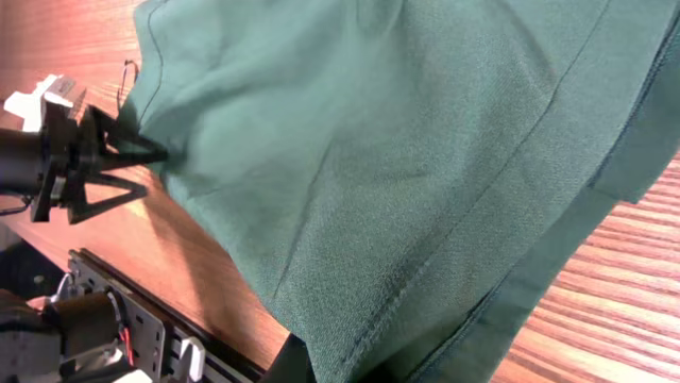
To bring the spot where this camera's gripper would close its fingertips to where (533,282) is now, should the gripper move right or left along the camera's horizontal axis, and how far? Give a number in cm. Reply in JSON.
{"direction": "right", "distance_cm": 11.1}

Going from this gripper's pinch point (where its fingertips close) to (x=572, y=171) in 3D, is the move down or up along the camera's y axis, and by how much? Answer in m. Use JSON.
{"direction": "up", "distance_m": 0.045}

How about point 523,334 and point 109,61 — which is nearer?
point 523,334

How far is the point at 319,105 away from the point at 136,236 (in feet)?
0.973

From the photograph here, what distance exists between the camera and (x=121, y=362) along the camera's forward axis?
37.1 cm

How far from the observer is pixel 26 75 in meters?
0.585

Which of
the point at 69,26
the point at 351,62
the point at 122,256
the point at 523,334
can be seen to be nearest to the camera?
the point at 523,334

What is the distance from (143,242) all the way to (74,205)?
0.102m

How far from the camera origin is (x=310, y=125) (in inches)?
10.82

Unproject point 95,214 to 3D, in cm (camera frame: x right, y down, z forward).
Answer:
(-24.3, 2.4, 34.5)

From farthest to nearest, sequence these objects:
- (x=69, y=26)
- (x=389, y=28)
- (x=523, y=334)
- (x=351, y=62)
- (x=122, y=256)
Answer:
1. (x=69, y=26)
2. (x=122, y=256)
3. (x=351, y=62)
4. (x=389, y=28)
5. (x=523, y=334)

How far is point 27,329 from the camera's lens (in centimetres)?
29.1

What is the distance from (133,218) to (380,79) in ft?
1.140

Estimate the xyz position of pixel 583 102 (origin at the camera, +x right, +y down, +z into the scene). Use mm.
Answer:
(128, -45, 177)

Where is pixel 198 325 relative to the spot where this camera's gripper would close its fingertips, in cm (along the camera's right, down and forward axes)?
(-14.4, 10.5, 26.4)

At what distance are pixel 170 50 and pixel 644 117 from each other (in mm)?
398

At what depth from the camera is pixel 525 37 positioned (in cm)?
18.9

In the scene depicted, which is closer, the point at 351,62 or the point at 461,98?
the point at 461,98

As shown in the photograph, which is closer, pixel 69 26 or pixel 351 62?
pixel 351 62

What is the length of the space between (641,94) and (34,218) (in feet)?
1.478

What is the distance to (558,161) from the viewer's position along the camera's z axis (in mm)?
177

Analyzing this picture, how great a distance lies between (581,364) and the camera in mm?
185

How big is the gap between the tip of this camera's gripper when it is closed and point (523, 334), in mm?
158

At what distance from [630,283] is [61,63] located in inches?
27.55

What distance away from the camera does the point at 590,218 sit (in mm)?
182

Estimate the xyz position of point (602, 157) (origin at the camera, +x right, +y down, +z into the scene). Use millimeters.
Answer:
(136, -17, 175)

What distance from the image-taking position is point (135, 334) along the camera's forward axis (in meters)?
0.364
